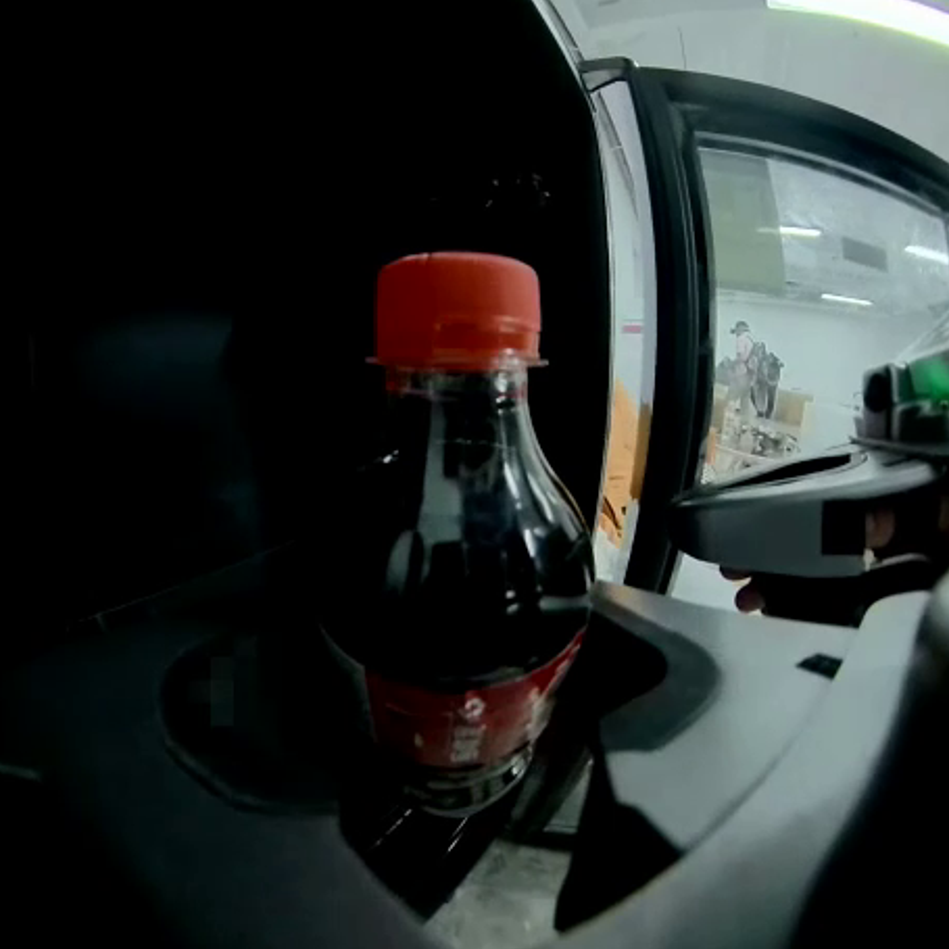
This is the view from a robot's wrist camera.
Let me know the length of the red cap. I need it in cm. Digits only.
4.7
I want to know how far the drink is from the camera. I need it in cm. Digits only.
7.9
